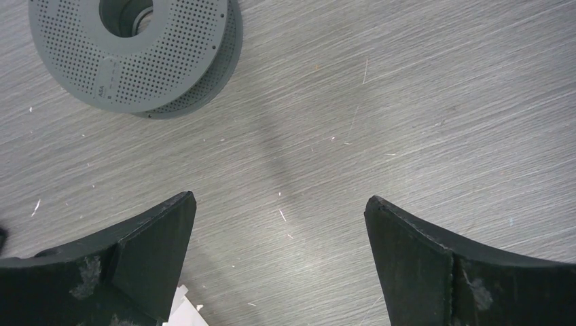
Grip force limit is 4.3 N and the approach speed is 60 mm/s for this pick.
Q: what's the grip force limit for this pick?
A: The grip force limit is 4.3 N.
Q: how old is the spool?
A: Can't tell from a photo.
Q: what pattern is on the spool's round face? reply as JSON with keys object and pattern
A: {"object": "spool", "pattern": "many small holes"}
Q: Using depth, how far is the spool at [136, 54] from the surface at [90, 185]? I need it in cm.
A: approx. 18.2 cm
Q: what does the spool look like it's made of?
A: It looks like it's made of plastic.
